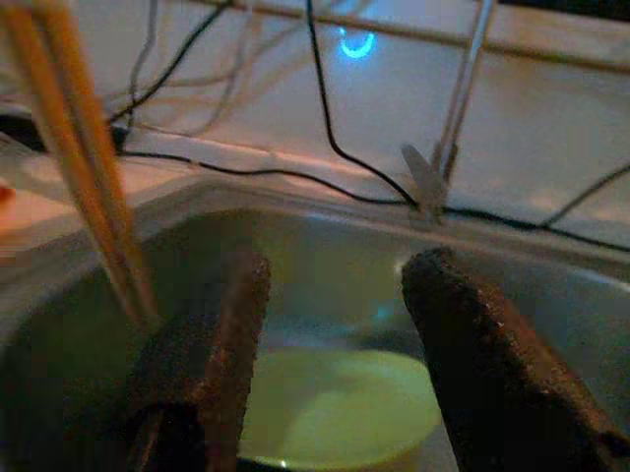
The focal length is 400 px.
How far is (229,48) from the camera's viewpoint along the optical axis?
17.78 inches

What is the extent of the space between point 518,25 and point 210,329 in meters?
0.46

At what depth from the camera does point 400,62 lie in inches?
17.47

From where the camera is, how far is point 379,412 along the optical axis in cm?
32.3

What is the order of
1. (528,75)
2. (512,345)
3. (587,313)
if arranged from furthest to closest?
(528,75)
(587,313)
(512,345)

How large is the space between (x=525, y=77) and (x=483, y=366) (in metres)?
0.46

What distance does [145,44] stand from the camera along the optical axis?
0.46 metres

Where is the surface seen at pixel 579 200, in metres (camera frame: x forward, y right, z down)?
(0.466, 0.313, -0.036)

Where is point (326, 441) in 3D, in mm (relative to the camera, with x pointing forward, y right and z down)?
(294, 8, 158)

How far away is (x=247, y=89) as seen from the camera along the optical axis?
1.553 ft

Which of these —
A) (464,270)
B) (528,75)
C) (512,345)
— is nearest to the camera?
(512,345)

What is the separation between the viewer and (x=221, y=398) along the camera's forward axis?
0.203ft

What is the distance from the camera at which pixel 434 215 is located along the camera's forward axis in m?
0.44

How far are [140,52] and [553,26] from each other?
45.5 centimetres

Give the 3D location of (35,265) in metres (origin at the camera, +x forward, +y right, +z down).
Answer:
(0.212, -0.152, 0.019)

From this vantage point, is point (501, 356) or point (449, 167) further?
point (449, 167)

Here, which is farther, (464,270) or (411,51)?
(411,51)

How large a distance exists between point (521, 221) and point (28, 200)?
0.50 m

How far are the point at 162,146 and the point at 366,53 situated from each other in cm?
27.6

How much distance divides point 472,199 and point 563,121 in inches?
5.06

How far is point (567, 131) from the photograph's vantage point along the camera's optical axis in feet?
1.47

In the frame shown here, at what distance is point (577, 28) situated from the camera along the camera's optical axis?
399 mm

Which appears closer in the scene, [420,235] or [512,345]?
[512,345]
